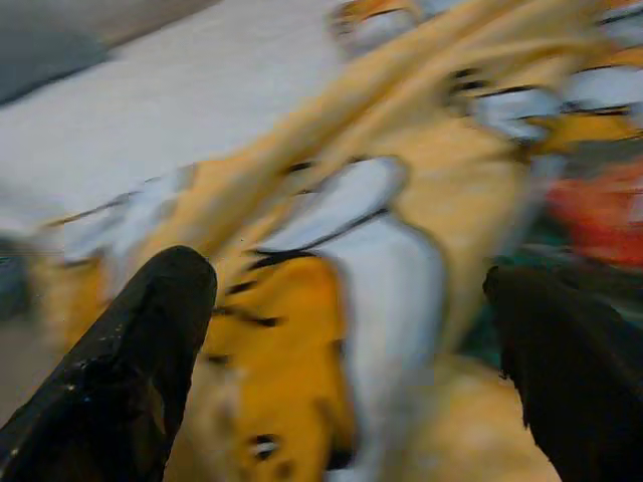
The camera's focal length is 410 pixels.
point <192, 322> depth estimate (centimetres):
8.9
farther from camera (point <525, 406> vs the blanket seen at <342, 261>):
blanket seen at <342, 261>
point <247, 34> depth (from camera) (centimetres):
96.3
relative depth point <244, 389> wrt point <145, 298> (centimetres):
15.4
Euclidean distance the blanket seen at <342, 261> to point <333, 126> (centimetres):
14.4
extra camera distance point <333, 126> compared to point <396, 240> (centimetres):
10.3
true distance point <525, 406> to point <396, 240> (centimetres):
14.1
